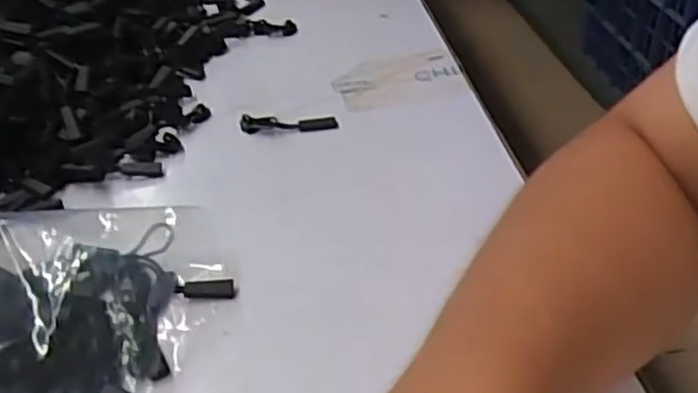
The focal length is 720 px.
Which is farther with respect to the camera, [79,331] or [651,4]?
[651,4]

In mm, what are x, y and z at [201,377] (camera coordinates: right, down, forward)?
(-65, 79, 317)

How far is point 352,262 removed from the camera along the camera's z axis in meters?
0.371

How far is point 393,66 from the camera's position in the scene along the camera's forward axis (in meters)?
0.497

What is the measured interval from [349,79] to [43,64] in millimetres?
197

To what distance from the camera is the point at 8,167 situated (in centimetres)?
42.9

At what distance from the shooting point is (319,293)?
1.159 ft

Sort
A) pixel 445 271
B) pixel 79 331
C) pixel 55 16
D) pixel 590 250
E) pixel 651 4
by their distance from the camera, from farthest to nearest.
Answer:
pixel 651 4 → pixel 55 16 → pixel 445 271 → pixel 79 331 → pixel 590 250

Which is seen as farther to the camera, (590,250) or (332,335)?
(332,335)

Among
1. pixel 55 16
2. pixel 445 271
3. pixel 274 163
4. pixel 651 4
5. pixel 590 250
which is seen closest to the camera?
pixel 590 250

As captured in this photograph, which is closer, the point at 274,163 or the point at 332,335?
the point at 332,335

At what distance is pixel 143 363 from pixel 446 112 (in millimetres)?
246

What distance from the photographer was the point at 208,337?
0.334 m

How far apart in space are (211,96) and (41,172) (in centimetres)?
12.1

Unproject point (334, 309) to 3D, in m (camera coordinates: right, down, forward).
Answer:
(-0.007, 0.054, 0.346)

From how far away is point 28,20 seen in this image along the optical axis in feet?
1.585

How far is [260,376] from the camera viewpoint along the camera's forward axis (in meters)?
0.315

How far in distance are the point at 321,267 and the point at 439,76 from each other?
184mm

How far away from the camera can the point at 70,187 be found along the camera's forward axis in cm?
42.9

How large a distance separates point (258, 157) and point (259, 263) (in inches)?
3.72

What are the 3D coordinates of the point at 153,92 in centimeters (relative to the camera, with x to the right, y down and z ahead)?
(-12.9, -6.9, 48.0)

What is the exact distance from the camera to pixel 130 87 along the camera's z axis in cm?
47.3

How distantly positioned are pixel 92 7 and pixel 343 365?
1.083 feet
